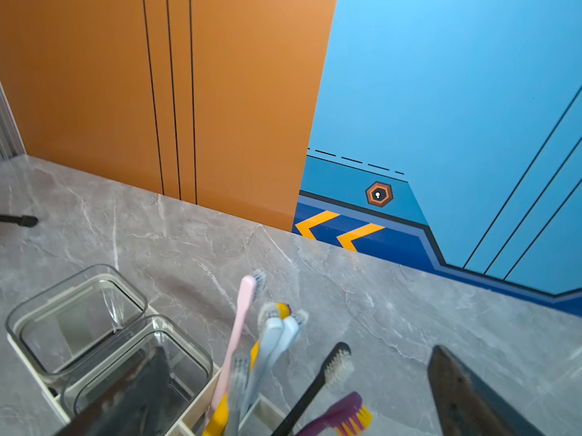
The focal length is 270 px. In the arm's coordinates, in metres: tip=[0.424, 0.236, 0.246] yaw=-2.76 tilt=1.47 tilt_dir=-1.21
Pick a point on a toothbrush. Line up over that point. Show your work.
Toothbrush: at (251, 286)
Spot straight below the gripper: below the picture
Offset right in the picture ≈ -0.025 m
Offset up in the picture ≈ 0.065 m
Picture right, in the arm's axes = (cos(yaw), sin(yaw)) = (cos(-2.76), sin(-2.76)) = (-0.928, -0.372)
Picture up, in the arm's axes = (-sin(yaw), cos(yaw)) = (0.372, -0.928)
Move = offset right × picture right + offset up × picture up = -0.025 × (-0.928, -0.372) + 0.065 × (0.372, -0.928) = (0.047, -0.051) m
Target = tip + move = (0.424, 0.236) + (0.047, -0.051) = (0.471, 0.185) m
Length of the move = √(0.047² + (-0.051)²) = 0.069 m
Lined up already (within 0.02 m)? 0.069 ≥ 0.02, so no
